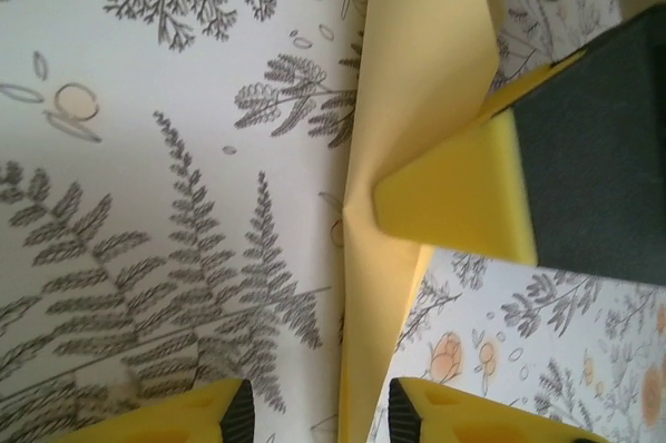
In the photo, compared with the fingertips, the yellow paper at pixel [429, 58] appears higher.
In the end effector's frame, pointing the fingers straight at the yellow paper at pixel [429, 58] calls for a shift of 2.8 cm right and 6.5 cm up.
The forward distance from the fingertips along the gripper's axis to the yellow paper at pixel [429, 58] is 5.2 cm.
